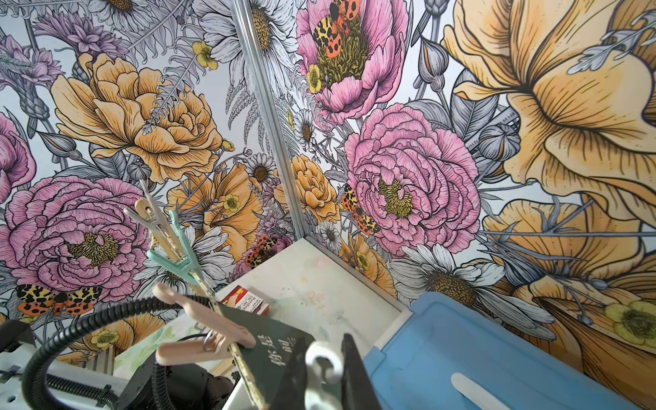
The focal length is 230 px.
<question>The spot at pixel (403, 220) is how far from the camera? Use a full sentence.</question>
<answer>The camera is separated from the spot at pixel (403, 220) by 54.2 centimeters.</answer>
<question>How far do you reckon the spot at pixel (588, 20) is from the spot at pixel (441, 51)? Use a full sentence.</question>
<answer>Measured in 3D, the distance from the spot at pixel (588, 20) to the spot at pixel (441, 51) is 14.6 centimeters.</answer>
<question>Estimate the distance between the camera and the spot at pixel (441, 51). Use a full sentence.</question>
<answer>From the lens, the spot at pixel (441, 51) is about 33.7 centimeters away.</answer>
